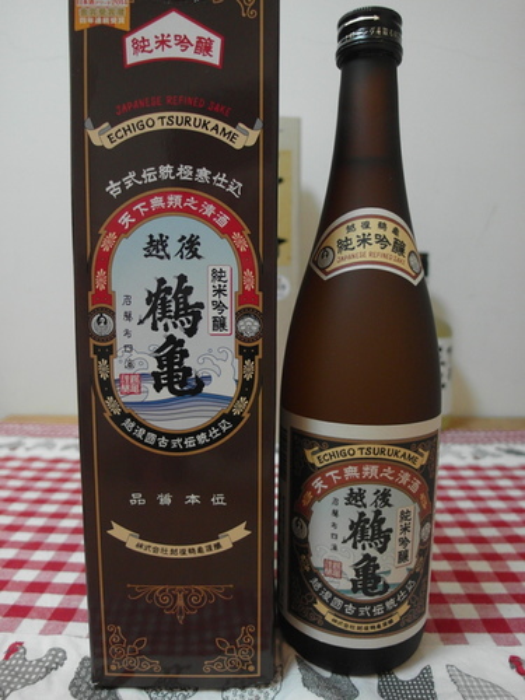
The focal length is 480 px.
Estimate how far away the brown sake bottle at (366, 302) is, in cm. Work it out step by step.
Edge pixels: (370, 8), (353, 676)
Actual size ≈ 33.3 cm
Size in pixels = √((370 − 353)² + (676 − 8)²) = 668 px
Distance from the camera = focal length × actual size ÷ size in pixels = 480 × 33.3 ÷ 668 = 23.9 cm
